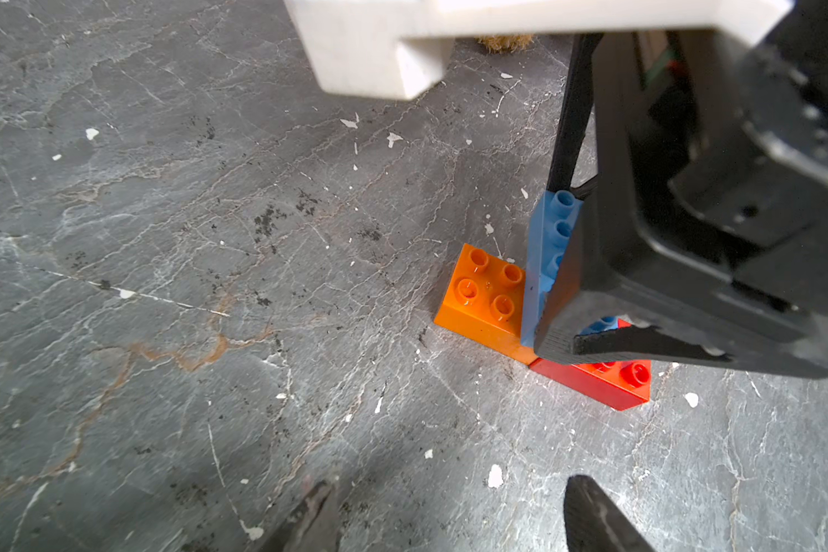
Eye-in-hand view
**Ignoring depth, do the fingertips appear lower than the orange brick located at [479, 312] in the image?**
yes

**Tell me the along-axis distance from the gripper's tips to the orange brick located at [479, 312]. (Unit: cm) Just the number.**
7.2

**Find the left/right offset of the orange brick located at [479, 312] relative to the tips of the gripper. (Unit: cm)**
right 1.0

